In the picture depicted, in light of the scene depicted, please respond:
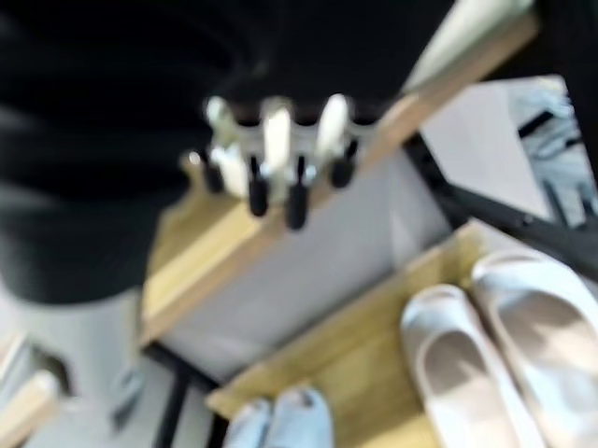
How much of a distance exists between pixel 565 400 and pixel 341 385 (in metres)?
0.304

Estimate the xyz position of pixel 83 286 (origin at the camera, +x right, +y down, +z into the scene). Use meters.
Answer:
(-0.057, 0.014, 0.084)

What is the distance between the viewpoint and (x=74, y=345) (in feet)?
0.398

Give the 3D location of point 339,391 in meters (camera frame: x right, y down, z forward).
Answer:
(0.093, 0.263, 0.503)

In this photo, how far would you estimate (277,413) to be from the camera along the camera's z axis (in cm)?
48.7

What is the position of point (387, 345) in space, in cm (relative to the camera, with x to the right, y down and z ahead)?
(17.4, 18.5, 50.4)

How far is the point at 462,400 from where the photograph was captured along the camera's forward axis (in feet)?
1.111

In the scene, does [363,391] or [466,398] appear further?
[363,391]

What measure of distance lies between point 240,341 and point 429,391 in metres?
0.360

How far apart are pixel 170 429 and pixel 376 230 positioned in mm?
506

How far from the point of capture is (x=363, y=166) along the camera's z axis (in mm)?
201

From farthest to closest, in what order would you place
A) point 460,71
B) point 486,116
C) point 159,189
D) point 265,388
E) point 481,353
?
point 265,388, point 486,116, point 481,353, point 460,71, point 159,189

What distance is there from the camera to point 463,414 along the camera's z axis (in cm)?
33.0

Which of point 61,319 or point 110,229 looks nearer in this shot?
point 110,229

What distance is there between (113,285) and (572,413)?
40.4 centimetres

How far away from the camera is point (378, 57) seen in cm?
8.3

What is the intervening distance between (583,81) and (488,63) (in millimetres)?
45

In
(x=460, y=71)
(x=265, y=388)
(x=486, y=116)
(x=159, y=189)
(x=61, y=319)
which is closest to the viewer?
(x=159, y=189)

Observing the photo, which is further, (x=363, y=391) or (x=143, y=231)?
(x=363, y=391)

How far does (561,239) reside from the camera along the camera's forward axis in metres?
0.253

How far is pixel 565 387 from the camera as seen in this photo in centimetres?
29.1

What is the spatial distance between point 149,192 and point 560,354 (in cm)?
42.7

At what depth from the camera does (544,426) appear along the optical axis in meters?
0.278
